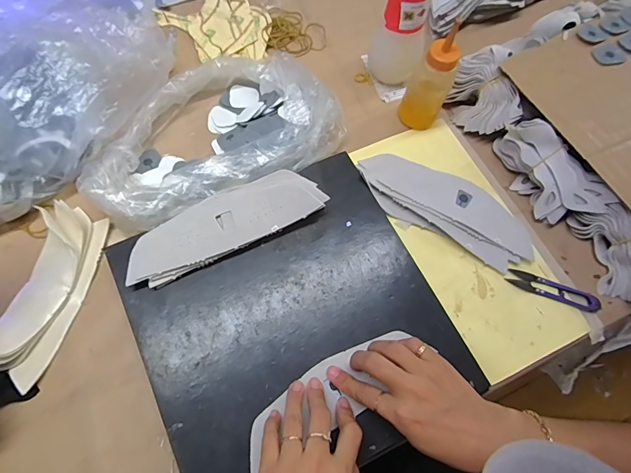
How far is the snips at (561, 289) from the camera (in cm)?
44.4
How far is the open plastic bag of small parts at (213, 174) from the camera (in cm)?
48.1
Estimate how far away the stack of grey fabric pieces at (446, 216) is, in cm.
47.0
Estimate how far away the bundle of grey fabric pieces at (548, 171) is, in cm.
46.4
